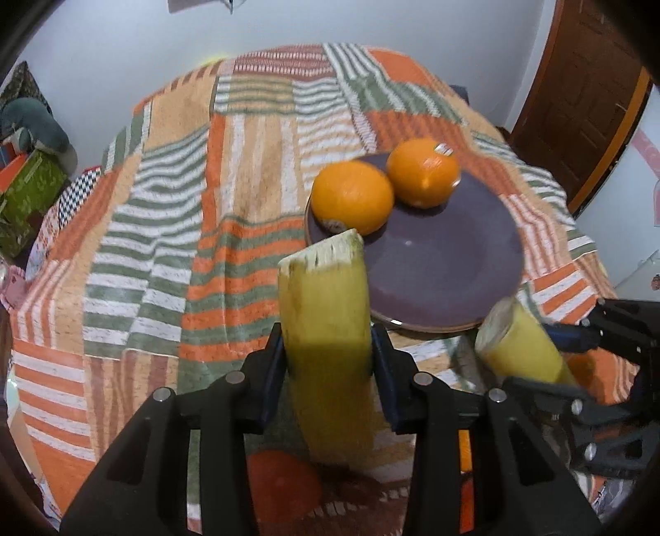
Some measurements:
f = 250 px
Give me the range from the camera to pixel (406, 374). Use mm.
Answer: 80 millimetres or so.
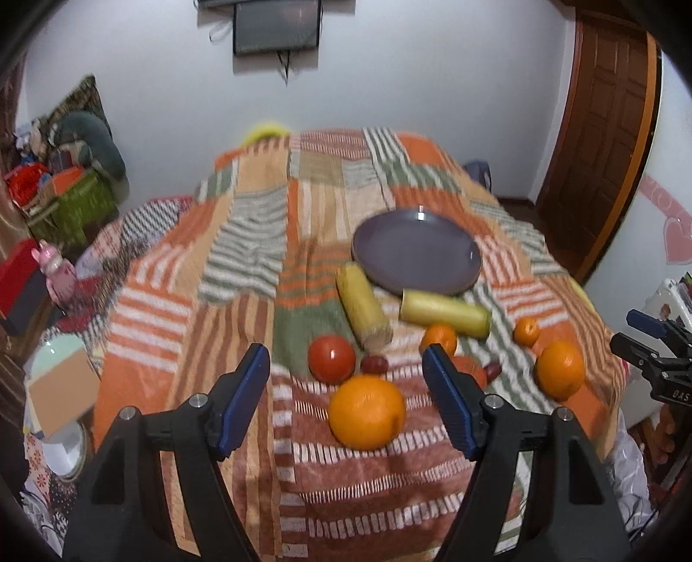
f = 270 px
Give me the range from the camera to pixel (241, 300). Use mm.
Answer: 286 millimetres or so.
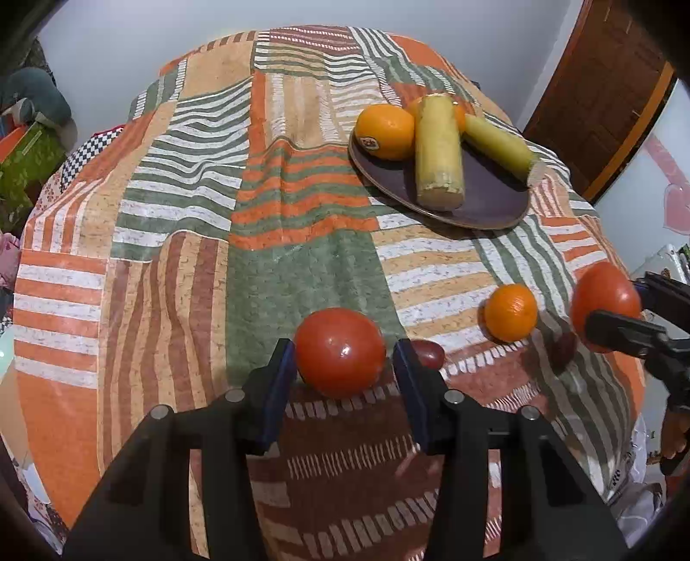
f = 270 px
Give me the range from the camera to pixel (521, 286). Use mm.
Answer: 141 millimetres or so.
